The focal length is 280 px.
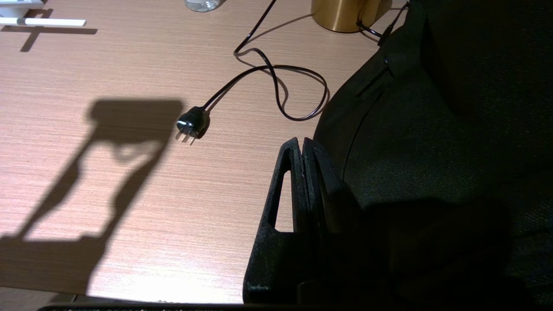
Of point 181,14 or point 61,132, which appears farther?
point 181,14

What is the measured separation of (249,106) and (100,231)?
235mm

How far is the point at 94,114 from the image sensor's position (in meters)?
0.386

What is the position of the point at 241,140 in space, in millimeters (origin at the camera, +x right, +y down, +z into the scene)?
(-50, -23, 365)

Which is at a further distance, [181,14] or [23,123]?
[181,14]

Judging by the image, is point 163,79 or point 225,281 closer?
point 225,281

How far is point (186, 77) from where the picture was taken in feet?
1.373

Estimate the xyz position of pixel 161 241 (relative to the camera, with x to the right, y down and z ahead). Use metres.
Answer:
(-0.128, 0.091, 0.303)

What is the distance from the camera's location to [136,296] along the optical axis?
0.908 ft

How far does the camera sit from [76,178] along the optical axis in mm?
340

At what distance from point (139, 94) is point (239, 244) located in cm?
26.4

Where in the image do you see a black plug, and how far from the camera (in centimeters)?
[192, 122], 35.3 centimeters

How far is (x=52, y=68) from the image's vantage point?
0.429 metres

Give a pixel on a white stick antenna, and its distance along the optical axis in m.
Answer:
(43, 21), 0.447 m

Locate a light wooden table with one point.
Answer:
[108,172]

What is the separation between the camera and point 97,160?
1.154 ft

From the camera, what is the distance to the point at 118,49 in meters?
0.447

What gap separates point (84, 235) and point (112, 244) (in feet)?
0.117

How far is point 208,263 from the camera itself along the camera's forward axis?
0.292 m

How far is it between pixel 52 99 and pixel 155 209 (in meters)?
0.248
